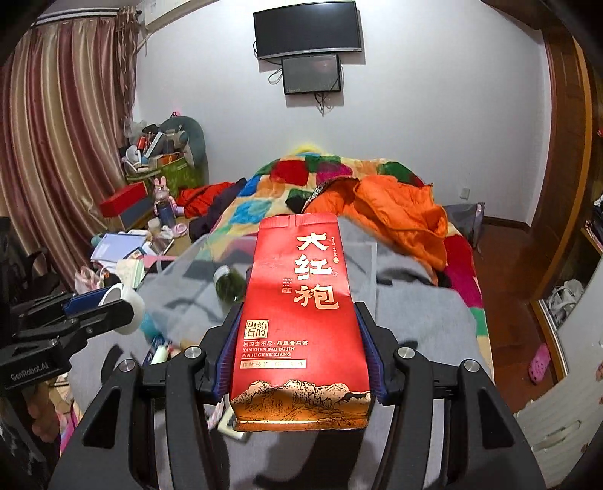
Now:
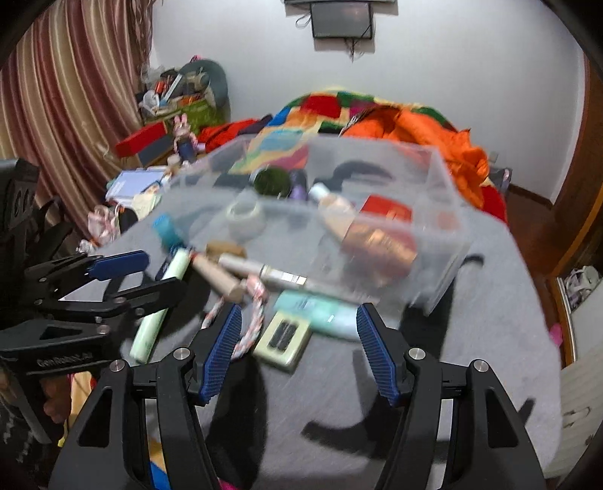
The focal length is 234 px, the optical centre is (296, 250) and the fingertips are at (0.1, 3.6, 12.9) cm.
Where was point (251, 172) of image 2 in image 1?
[216, 266]
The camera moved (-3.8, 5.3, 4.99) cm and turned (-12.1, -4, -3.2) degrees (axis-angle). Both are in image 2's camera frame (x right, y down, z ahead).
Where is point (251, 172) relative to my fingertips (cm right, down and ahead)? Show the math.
Match in image 1: (216, 266)
Lens distortion: too large to triangulate
Depth by eye ≈ 32.2 cm
Right of the camera ≈ -6.5 cm
Down from the camera ≈ -11.3 cm
From the fingertips = (right, down, depth) − fingertips = (-6.5, -11.3, 32.2) − (0.1, 3.6, 12.9) = (-6.6, -14.9, 19.3) cm
If I closed now, would that point be between the fingertips? no
